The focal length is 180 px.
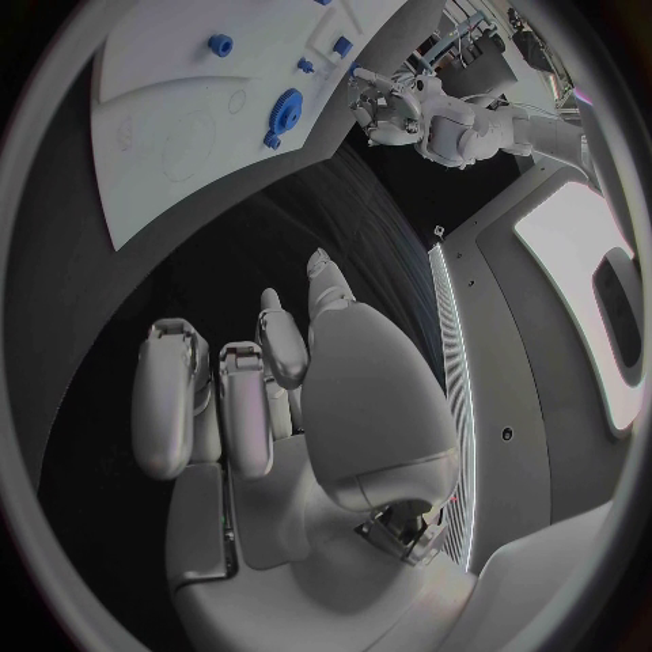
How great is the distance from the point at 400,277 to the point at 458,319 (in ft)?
3.106

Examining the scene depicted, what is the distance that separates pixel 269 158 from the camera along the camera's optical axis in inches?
11.08

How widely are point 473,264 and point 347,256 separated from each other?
2022mm

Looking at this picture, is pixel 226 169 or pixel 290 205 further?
pixel 290 205

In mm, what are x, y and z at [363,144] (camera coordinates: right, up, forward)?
(596, 2037, 2039)

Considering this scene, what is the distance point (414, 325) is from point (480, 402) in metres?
0.751

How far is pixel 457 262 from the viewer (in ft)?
6.720

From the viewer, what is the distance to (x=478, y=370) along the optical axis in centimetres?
119.1

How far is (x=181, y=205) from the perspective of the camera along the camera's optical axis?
0.547 ft

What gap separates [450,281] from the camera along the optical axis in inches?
79.18

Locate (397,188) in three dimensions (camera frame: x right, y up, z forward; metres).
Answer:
(1.146, 1.658, 2.302)

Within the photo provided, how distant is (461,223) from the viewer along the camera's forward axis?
2.323 m

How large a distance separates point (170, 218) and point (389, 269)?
1261 millimetres

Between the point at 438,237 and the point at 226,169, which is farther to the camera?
the point at 438,237

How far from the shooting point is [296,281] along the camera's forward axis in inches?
24.10

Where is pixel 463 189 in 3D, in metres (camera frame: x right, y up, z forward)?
(2.236, 1.715, 2.031)

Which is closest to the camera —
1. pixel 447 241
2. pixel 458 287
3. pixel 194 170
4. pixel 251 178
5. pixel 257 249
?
pixel 194 170

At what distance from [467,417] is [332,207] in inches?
61.10

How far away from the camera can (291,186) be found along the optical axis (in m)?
0.746

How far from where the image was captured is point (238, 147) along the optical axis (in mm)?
178

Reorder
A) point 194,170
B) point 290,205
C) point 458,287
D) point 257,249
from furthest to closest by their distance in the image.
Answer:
point 458,287, point 290,205, point 257,249, point 194,170

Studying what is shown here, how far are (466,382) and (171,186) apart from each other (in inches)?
73.04
